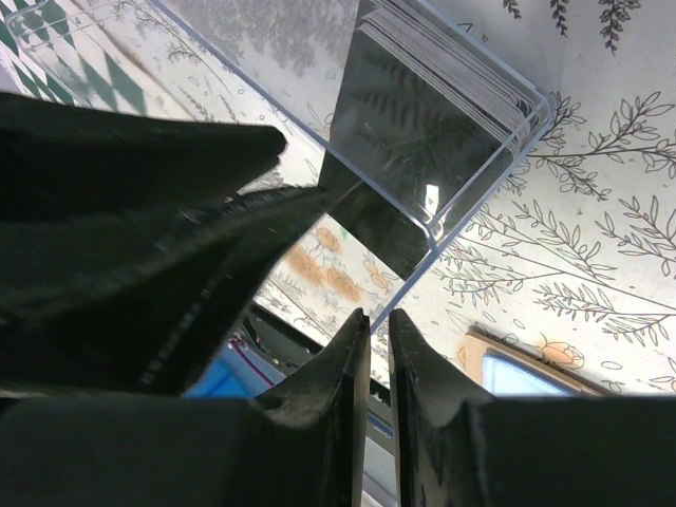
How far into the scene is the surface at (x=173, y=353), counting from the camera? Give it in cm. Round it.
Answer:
13
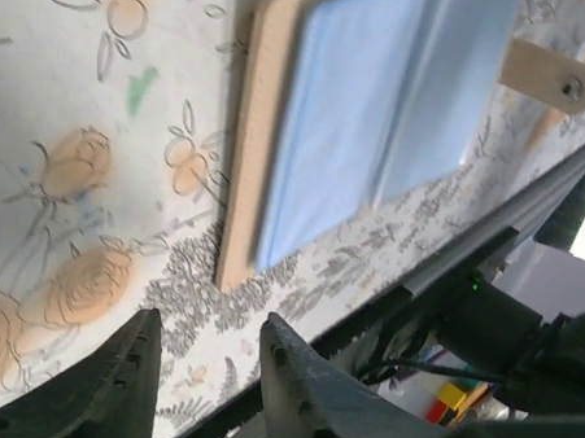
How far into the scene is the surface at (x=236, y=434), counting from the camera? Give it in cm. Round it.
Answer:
29
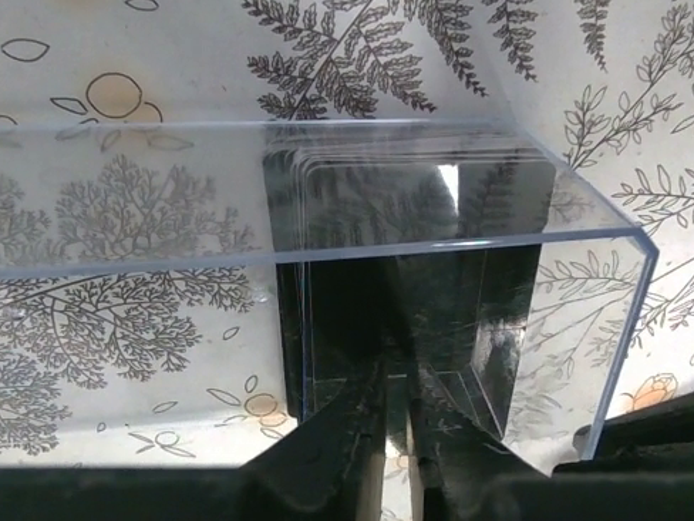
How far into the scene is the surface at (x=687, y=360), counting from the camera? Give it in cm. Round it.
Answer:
20
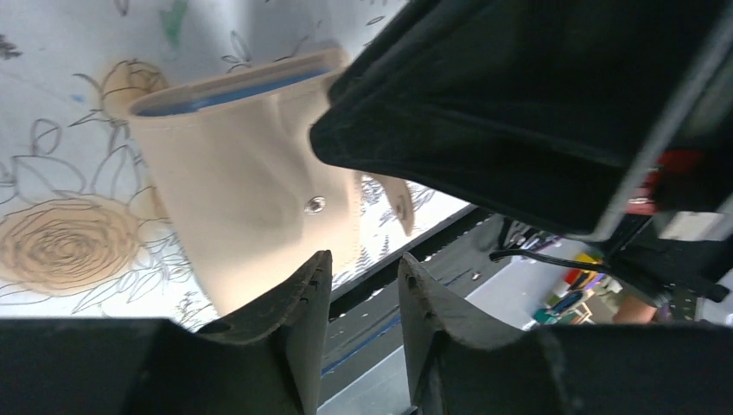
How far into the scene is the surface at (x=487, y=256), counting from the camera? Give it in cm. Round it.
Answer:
36
